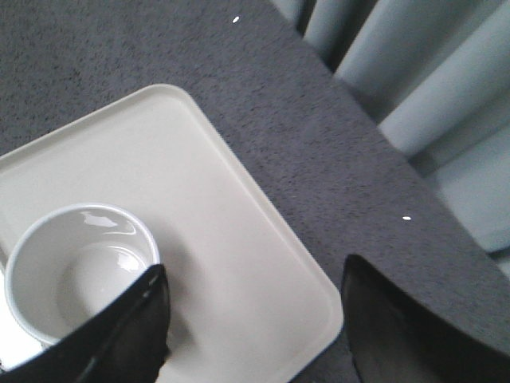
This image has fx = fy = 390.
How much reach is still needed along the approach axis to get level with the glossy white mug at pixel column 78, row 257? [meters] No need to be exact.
Looks like 0.19 m.
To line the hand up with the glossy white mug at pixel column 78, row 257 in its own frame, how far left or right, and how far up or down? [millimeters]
Move the gripper 149 mm left and 103 mm down.
